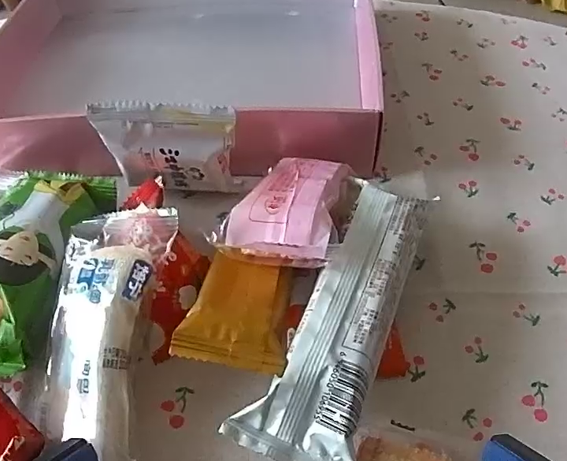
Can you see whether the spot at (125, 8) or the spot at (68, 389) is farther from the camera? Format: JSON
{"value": "spot at (125, 8)"}

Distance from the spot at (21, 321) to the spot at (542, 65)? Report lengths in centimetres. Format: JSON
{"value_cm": 37.1}

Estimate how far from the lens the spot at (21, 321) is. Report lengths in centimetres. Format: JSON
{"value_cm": 22.0}

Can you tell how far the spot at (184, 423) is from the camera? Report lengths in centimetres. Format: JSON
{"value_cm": 22.5}

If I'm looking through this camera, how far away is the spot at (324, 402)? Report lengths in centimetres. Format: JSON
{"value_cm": 19.6}

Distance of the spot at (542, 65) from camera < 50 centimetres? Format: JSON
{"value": true}

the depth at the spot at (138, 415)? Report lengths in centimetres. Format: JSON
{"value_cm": 22.8}

